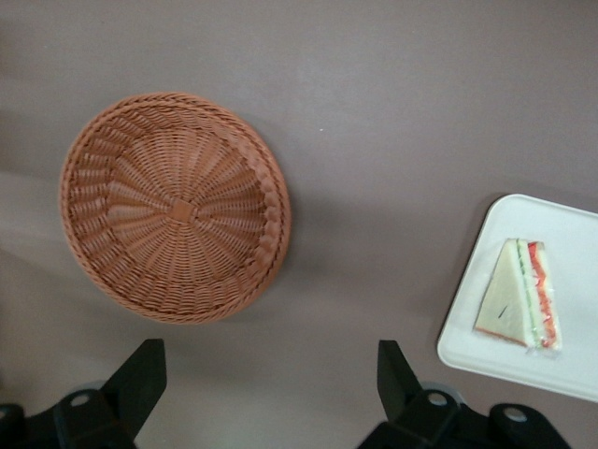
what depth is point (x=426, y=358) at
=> 54cm
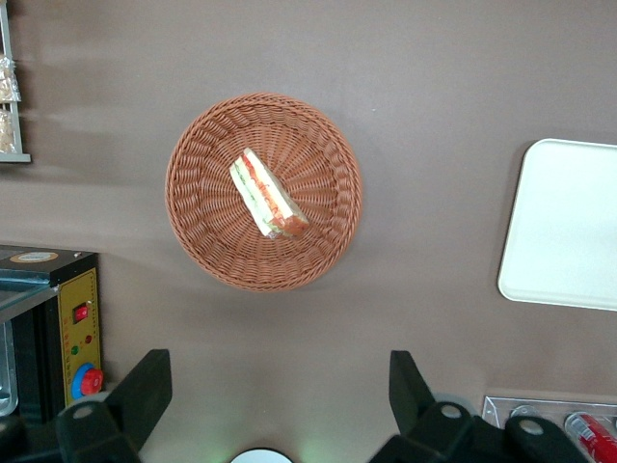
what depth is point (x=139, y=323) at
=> 66cm
